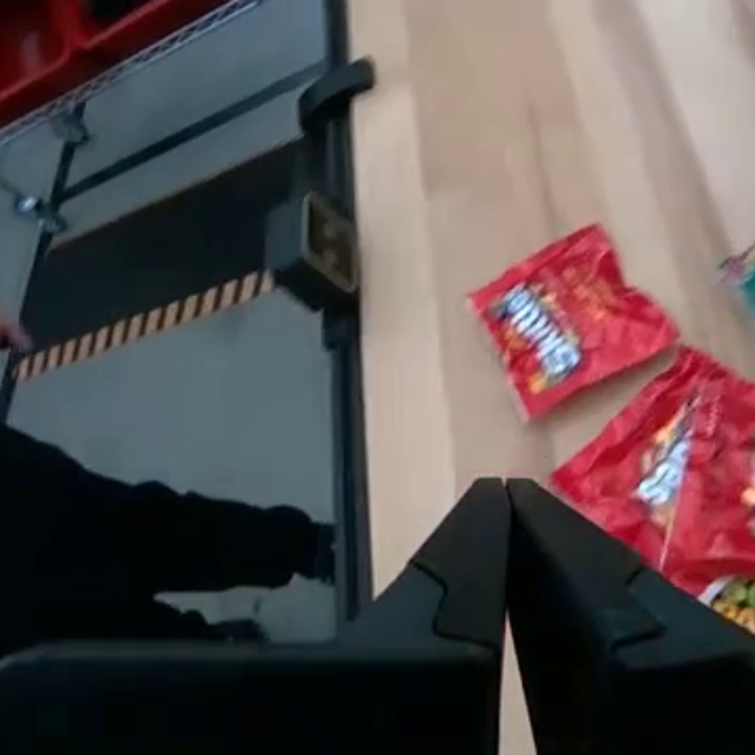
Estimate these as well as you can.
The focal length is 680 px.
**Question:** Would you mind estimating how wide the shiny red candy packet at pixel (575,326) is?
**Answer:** Approx. 6.3 centimetres

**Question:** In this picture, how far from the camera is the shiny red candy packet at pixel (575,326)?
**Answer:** Approx. 29.8 centimetres

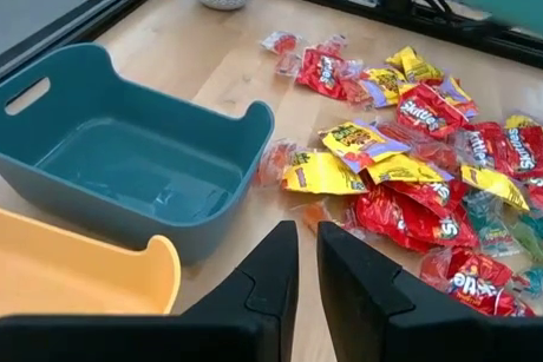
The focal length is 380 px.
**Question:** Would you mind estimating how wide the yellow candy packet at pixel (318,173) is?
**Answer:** Approx. 6.9 centimetres

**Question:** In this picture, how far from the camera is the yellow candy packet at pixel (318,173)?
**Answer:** Approx. 36.2 centimetres

